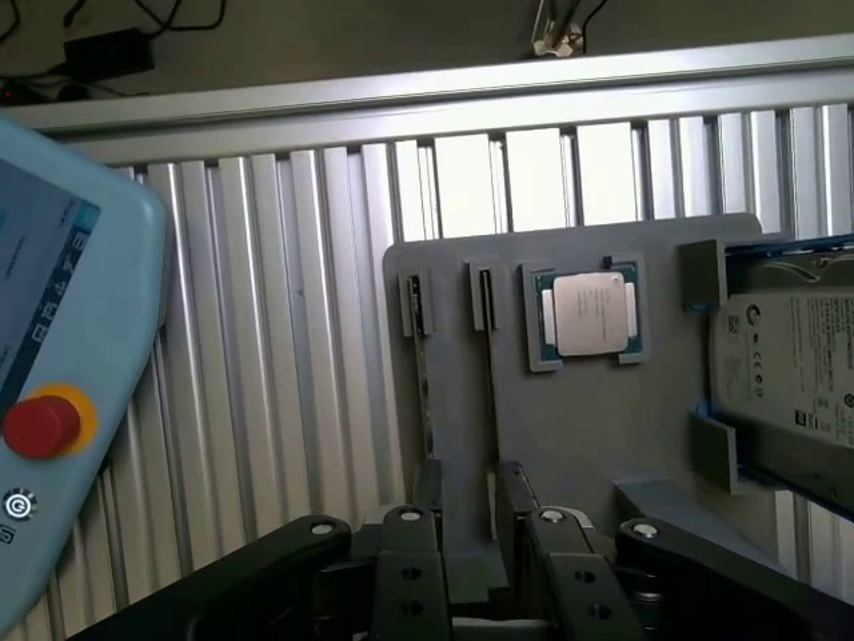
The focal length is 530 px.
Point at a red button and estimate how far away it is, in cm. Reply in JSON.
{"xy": [40, 426], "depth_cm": 24.5}
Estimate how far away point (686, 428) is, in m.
0.291
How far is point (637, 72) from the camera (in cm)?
28.9
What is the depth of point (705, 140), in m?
0.294
